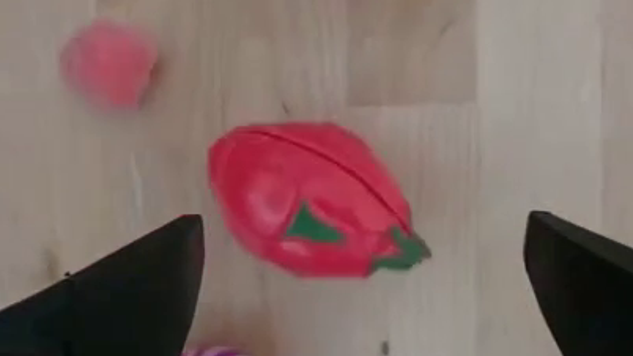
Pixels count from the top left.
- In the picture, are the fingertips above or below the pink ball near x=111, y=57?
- below
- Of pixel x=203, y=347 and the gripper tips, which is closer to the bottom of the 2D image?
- pixel x=203, y=347
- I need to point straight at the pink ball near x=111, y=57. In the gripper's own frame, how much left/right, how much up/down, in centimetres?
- left by 7.7 cm / up by 2.4 cm
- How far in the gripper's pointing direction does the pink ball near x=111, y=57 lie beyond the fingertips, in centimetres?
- about 7.3 cm
